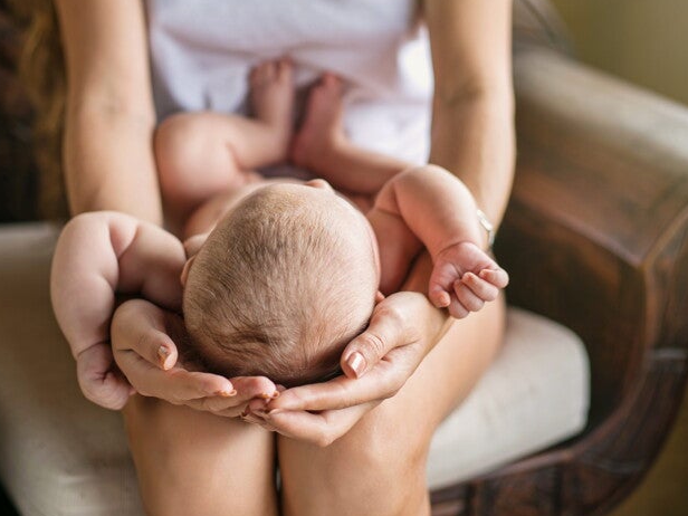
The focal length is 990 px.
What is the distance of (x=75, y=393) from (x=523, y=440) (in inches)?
19.8

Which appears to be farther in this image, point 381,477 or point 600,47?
point 600,47

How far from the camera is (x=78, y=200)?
107cm

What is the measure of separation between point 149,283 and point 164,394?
148 millimetres

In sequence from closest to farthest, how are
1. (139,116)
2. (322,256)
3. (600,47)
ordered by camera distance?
(322,256), (139,116), (600,47)

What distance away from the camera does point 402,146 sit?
1276 millimetres

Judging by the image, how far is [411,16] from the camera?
1.22 meters

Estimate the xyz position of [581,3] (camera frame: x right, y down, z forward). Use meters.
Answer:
(0.52, -0.55, 2.16)

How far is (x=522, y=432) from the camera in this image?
112 centimetres

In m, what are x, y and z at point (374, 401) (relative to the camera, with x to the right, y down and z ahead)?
(0.03, 0.12, 0.82)

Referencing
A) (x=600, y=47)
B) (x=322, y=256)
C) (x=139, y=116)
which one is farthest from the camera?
(x=600, y=47)

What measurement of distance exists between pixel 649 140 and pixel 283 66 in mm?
457

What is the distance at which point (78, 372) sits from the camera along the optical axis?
871mm

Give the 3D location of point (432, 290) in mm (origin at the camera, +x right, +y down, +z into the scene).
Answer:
(77, 29, 858)

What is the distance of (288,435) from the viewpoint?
0.77 m

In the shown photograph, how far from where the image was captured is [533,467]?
116 centimetres

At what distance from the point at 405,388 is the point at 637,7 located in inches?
54.4

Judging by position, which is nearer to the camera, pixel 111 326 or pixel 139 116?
pixel 111 326

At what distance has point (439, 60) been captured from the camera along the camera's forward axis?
115 centimetres

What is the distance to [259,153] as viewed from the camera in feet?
4.01

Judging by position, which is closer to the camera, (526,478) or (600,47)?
(526,478)

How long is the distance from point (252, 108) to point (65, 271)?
0.46 meters

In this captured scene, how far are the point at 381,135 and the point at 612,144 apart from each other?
0.95 ft
